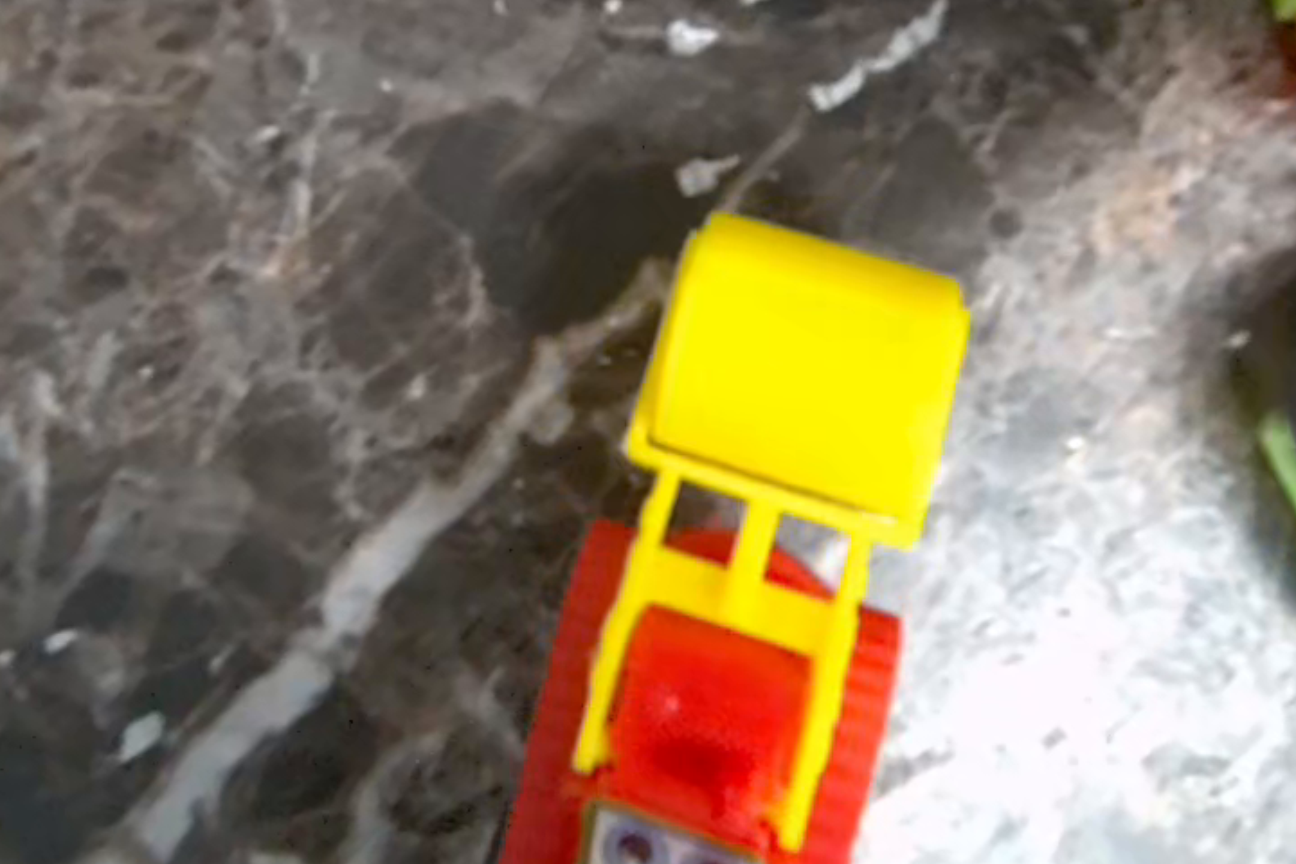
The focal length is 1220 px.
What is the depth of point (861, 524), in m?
0.098
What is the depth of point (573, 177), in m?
0.123
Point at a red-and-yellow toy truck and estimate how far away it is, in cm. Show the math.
Position in the image: (719, 681)
Edges: (557, 644), (883, 728)
Apparent size = sqrt((883 - 557)^2 + (728 - 644)^2) = 337 px
True size: about 2.8 cm
Distance = focal length * true size / apparent size = 1220 * 2.8 / 337 = 10.1 cm
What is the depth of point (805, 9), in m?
0.125
